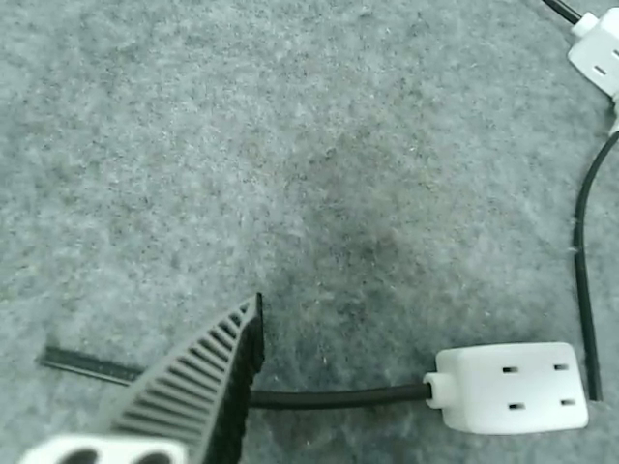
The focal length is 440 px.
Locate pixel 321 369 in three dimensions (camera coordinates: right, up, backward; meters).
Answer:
(0.005, -0.049, -0.155)

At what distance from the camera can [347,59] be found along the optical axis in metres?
0.20

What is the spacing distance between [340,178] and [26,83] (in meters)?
0.12

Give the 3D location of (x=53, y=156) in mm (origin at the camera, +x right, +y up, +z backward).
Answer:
(-91, 27, -156)

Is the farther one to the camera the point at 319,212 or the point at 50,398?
the point at 319,212

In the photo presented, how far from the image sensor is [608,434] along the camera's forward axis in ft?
0.57

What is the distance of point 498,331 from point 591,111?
0.14 metres

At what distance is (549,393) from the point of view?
0.15 meters

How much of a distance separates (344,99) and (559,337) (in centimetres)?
13.7

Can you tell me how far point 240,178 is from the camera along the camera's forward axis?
6.71 inches

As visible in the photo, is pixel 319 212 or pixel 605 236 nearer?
pixel 319 212

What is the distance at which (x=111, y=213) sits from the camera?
15.5cm

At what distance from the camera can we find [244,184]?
170 mm

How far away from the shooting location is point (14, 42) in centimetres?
16.5

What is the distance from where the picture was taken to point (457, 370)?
151 mm

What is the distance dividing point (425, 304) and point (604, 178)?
125mm

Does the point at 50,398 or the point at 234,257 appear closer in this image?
the point at 50,398

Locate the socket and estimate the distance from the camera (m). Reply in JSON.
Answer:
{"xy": [509, 388], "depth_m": 0.149}
